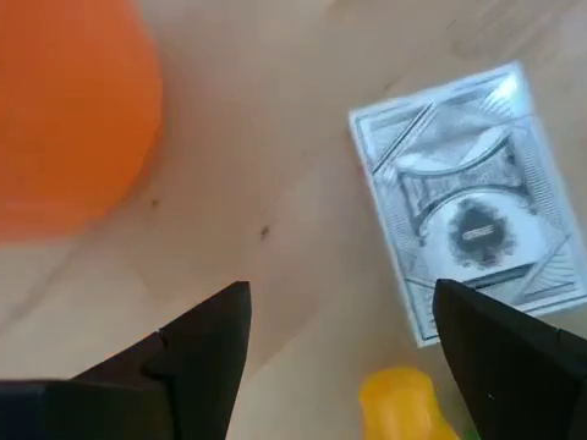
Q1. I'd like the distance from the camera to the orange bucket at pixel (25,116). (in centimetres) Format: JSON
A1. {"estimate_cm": 10.0}

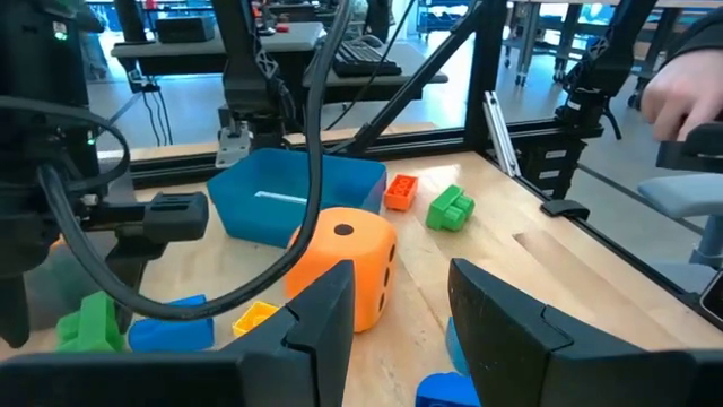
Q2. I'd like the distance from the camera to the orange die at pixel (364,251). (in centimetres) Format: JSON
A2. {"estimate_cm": 27.9}

